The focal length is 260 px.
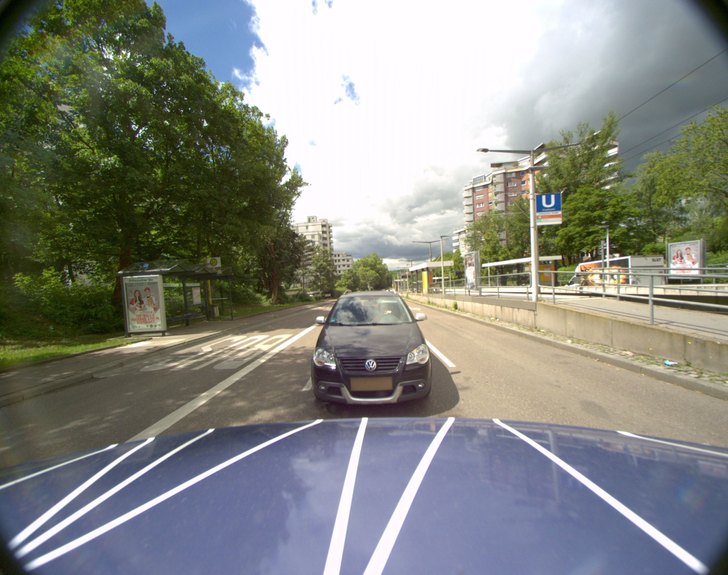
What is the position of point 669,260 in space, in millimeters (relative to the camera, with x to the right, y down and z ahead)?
(16047, -1555, 13499)

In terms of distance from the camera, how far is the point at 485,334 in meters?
8.61

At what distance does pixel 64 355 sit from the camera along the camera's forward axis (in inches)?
283

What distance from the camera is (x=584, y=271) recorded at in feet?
71.2

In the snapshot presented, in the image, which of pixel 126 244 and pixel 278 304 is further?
pixel 278 304

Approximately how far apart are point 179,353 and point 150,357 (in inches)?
31.3

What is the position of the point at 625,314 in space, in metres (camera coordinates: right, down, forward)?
(6.09, 0.57, 5.99)

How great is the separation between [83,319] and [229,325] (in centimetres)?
590

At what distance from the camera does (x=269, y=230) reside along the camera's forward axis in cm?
2542

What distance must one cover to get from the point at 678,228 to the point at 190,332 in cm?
6218

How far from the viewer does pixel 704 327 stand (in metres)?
4.70

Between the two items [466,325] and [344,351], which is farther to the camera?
[466,325]

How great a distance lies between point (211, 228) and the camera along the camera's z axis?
12.9 m

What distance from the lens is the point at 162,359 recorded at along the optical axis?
6733mm

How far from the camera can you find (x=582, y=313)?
20.9 ft

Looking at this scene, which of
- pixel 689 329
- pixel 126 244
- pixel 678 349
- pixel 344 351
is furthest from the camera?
pixel 126 244

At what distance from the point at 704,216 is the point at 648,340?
164 feet

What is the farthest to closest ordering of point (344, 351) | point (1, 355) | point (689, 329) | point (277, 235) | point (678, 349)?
point (277, 235) → point (1, 355) → point (689, 329) → point (678, 349) → point (344, 351)

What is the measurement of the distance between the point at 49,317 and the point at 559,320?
1851cm

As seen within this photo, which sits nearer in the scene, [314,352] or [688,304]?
[314,352]

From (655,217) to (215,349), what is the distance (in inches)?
2490

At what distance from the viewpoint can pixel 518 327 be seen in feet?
27.6

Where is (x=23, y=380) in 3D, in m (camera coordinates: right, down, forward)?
(-6.88, 1.81, 5.14)
